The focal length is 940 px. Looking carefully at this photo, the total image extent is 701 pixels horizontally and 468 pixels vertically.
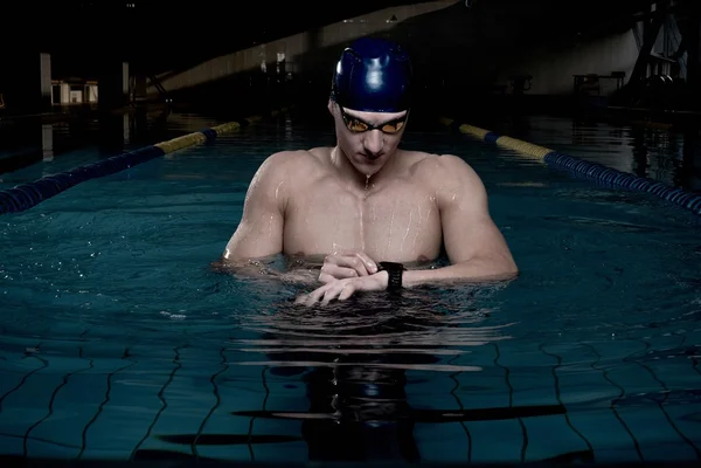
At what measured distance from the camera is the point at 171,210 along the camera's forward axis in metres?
6.06

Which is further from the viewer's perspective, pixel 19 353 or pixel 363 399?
pixel 19 353

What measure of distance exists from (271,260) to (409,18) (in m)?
29.6

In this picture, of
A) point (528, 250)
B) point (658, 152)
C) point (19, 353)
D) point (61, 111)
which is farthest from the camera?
point (61, 111)

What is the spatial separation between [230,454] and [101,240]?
3.18m

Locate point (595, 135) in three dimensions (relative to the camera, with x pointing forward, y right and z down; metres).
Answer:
(13.74, 3.60, -1.45)

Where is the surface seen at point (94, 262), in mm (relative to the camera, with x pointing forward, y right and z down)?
(4109, -1127, 126)

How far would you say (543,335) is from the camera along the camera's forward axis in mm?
2762

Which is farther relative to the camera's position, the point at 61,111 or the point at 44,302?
the point at 61,111

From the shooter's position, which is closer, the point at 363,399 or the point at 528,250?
the point at 363,399

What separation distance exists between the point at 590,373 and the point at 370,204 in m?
1.11

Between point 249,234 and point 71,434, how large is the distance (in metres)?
1.31

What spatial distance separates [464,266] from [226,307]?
782 mm

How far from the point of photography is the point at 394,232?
125 inches

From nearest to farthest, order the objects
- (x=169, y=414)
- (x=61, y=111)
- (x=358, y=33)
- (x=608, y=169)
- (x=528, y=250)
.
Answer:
(x=169, y=414)
(x=528, y=250)
(x=608, y=169)
(x=61, y=111)
(x=358, y=33)

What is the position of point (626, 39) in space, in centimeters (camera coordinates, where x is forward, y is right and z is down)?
(3125, 923, -650)

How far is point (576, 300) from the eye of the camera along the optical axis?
330cm

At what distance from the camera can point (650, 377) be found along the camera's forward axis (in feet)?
7.52

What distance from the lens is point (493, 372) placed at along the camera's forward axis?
235 cm

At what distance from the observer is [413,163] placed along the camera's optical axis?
10.7 ft

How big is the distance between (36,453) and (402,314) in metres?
1.22

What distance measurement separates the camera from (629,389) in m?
2.20

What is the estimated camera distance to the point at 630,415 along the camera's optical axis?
201 centimetres
